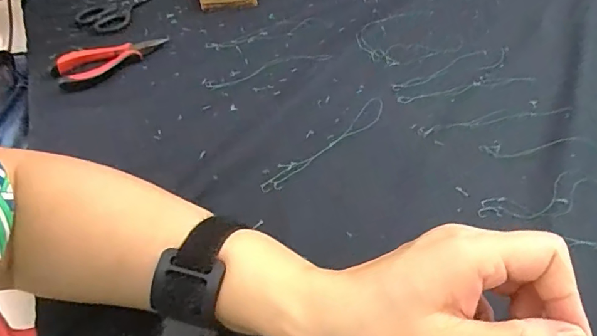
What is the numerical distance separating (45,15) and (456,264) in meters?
0.562

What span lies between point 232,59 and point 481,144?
0.273 meters

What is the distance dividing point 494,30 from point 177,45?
380 millimetres

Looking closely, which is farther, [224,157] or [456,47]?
[456,47]

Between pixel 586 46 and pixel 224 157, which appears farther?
pixel 586 46

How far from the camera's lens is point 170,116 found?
44.4 cm

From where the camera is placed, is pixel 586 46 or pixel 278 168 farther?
pixel 586 46

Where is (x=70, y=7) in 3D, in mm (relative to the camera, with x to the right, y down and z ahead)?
(-273, -193, 569)

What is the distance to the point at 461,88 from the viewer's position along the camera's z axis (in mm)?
473

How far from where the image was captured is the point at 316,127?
0.433 m

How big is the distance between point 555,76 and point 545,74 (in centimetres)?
1.1

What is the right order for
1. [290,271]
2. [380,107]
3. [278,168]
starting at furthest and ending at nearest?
[380,107] → [278,168] → [290,271]

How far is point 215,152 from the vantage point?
407mm

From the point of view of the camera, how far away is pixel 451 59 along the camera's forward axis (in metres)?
0.509

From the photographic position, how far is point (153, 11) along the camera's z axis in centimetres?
57.4

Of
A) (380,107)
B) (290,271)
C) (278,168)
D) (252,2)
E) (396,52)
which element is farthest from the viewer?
(252,2)

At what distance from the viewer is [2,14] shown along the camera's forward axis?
1350 millimetres

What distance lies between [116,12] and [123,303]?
393mm

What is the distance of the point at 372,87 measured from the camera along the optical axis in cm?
47.1

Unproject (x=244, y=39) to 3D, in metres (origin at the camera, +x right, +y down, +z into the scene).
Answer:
(-0.060, -0.147, 0.526)

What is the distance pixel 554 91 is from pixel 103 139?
44.8cm

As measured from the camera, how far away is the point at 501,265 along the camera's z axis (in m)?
0.197

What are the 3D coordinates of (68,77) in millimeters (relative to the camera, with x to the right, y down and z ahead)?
(-221, -88, 460)
